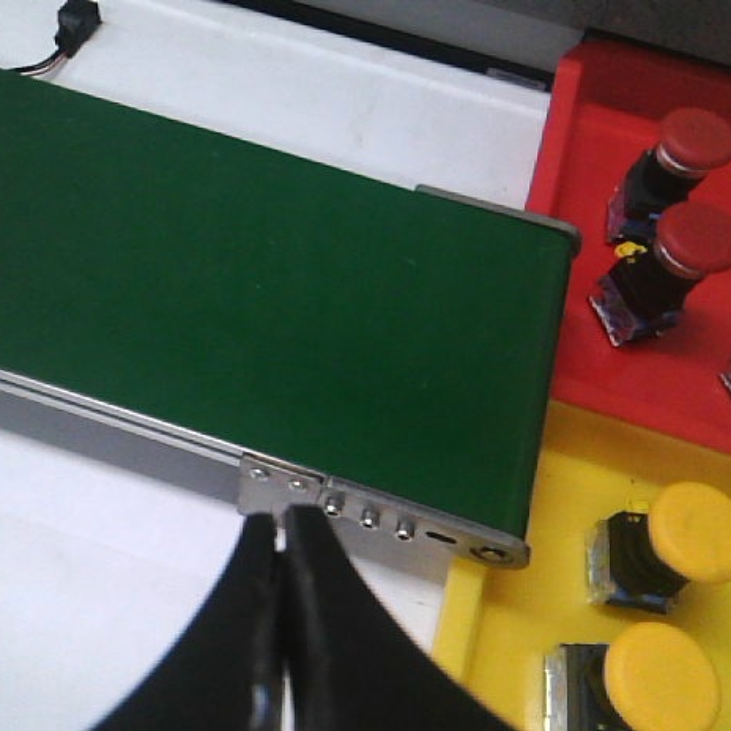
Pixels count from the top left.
How far should I advance the hand so its fingertips are level with the yellow button near (662, 684)? (in cm) Leave out the unit.
Answer:
10.8
Question for the scene: gripper goes 20 cm ahead in its facing direction — is the red button near (697, 137) still beyond it?
Answer:
Yes
Find the gripper displacement, left-right and up-down in the camera view, that aligns it with the yellow button near (662, 684). (in cm) Leave out the unit. Positive means right and up.
Answer:
(+12.4, -12.0)
Tell me how much farther the gripper must advance to line up with the yellow tray near (605, 465). (in cm) Leave out the unit.
Answer:
23.6
The yellow tray near (605, 465) sideways from the fingers: how far? (in cm) Leave out the unit. Count right as positive.
Answer:
+15.3
What two moves in the plane at right angles to the fingers would put the TCP in line with the red button near (697, 137)? (in cm) Leave out the unit. Count right and up as positive.
Answer:
(+19.8, +3.9)
